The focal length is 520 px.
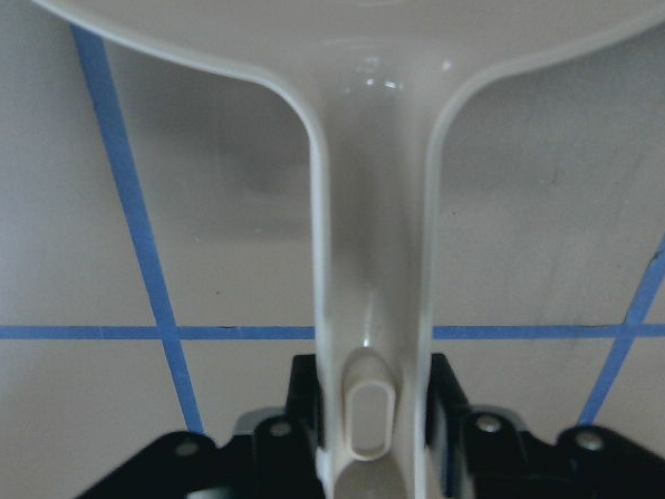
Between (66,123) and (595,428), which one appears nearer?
(595,428)

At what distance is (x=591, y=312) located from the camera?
0.260 meters

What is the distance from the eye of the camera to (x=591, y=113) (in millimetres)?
197

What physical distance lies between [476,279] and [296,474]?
17.8 cm

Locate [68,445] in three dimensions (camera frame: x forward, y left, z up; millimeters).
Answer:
(328, 166, -124)

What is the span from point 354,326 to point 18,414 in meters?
0.249

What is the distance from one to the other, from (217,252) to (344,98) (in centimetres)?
10.6

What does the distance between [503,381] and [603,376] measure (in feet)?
0.182

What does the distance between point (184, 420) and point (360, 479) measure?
0.179 metres

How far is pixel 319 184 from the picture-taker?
0.499 feet

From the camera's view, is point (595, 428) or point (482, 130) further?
point (482, 130)

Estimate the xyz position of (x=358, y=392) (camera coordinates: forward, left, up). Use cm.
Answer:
(15.5, -0.8, -4.3)

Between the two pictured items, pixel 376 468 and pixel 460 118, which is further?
pixel 460 118

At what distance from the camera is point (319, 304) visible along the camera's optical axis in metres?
0.150

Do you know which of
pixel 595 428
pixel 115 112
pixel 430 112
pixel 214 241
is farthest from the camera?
pixel 214 241

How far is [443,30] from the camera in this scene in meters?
0.159

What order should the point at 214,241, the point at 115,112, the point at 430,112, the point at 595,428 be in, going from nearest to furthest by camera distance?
the point at 595,428
the point at 430,112
the point at 115,112
the point at 214,241

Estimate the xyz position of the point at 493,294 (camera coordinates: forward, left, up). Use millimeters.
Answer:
(252, -78, -22)

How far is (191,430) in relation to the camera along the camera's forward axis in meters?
0.318

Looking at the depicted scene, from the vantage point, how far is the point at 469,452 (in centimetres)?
10.0

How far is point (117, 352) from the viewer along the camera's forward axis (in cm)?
27.5

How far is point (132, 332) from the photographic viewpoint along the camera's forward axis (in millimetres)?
266

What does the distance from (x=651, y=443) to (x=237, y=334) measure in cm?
27.3
